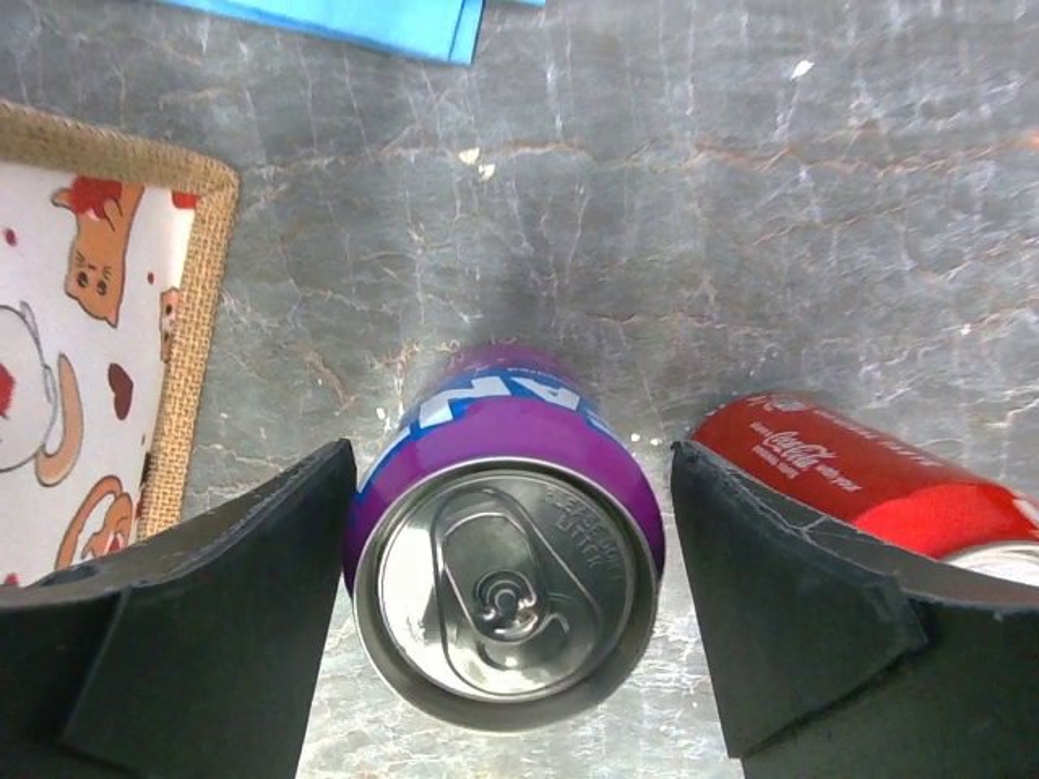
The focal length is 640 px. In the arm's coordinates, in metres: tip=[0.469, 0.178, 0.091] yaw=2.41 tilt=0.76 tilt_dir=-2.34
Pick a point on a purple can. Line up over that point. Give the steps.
Purple can: pixel (507, 560)
Where the gripper would land: (511, 463)
Offset right in the image ≈ -0.002 m
Offset up in the image ≈ -0.007 m
Image right, in the arm's axes = (cos(yaw), sin(yaw)) = (cos(2.41), sin(2.41)) = (-0.744, 0.668)
Image up, in the arm's axes = (-sin(yaw), cos(yaw)) = (-0.668, -0.744)
Move = offset right · image right + offset up · image up = -0.002 · (-0.744, 0.668) + (-0.007) · (-0.668, -0.744) = (0.006, 0.004) m
New position = tip + move = (0.469, 0.178) + (0.006, 0.004) = (0.475, 0.182) m
Length of the move = √(0.006² + 0.004²) = 0.007 m
Lined up to begin with (within 0.02 m)? 0.007 < 0.02, so yes
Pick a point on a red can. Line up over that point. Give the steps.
Red can: pixel (861, 471)
Where the gripper would land: (511, 463)
Offset right in the image ≈ 0.079 m
Offset up in the image ≈ -0.001 m
Image right, in the arm's axes = (cos(yaw), sin(yaw)) = (cos(2.41), sin(2.41)) = (-0.744, 0.668)
Image up, in the arm's axes = (-sin(yaw), cos(yaw)) = (-0.668, -0.744)
Move = offset right · image right + offset up · image up = 0.079 · (-0.744, 0.668) + (-0.001) · (-0.668, -0.744) = (-0.058, 0.054) m
New position = tip + move = (0.469, 0.178) + (-0.058, 0.054) = (0.411, 0.232) m
Length of the move = √((-0.058)² + 0.054²) = 0.079 m
Lined up to begin with (within 0.02 m)? 0.079 ≥ 0.02, so no
